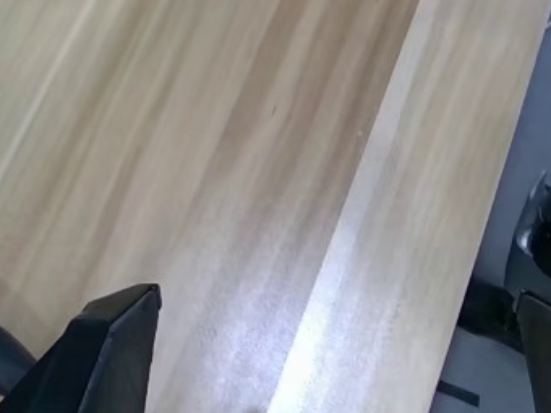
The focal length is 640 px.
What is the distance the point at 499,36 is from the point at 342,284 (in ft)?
0.401

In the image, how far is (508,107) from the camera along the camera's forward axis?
0.251m

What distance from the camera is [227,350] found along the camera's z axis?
0.743ft

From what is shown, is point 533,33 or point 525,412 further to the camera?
point 525,412

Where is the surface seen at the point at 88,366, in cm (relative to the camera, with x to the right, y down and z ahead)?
(-2.8, 2.4, 9.3)

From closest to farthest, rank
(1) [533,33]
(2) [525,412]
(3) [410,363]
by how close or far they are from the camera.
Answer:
(3) [410,363], (1) [533,33], (2) [525,412]

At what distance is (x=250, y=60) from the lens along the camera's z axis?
0.888 feet

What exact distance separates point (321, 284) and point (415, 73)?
95mm

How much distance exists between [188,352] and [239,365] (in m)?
0.019

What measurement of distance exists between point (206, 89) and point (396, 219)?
0.309 ft

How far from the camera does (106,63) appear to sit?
27.7 centimetres

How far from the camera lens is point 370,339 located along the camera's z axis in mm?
222

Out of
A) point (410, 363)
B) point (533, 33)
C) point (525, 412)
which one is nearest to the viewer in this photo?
point (410, 363)

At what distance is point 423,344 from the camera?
0.220 meters

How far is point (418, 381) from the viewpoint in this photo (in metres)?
0.215

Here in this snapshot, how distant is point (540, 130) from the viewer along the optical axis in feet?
2.907

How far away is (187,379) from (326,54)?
14.2 centimetres

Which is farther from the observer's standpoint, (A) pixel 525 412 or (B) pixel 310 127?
(A) pixel 525 412

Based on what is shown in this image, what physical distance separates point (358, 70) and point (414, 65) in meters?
0.022

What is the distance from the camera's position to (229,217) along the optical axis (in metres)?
0.246

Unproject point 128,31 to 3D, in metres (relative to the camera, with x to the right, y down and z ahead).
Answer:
(-0.062, -0.074, 0.282)

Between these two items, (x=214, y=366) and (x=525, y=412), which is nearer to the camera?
(x=214, y=366)

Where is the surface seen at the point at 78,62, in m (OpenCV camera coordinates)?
(-0.083, -0.060, 0.278)
